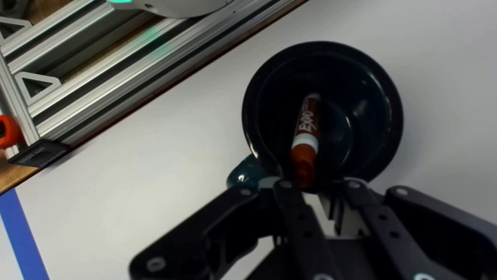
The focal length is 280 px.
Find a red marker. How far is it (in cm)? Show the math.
Position in the image: (306, 138)
Endpoints: (293, 139), (318, 142)
Span in pixels = sqrt((318 - 293)^2 + (142 - 139)^2) = 25 px
True span: about 1.5 cm
Distance = focal length * true span / span in pixels = 280 * 1.5 / 25 = 16.8 cm
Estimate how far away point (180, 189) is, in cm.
27.9
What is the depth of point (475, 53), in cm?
27.4
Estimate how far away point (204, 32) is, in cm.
26.8
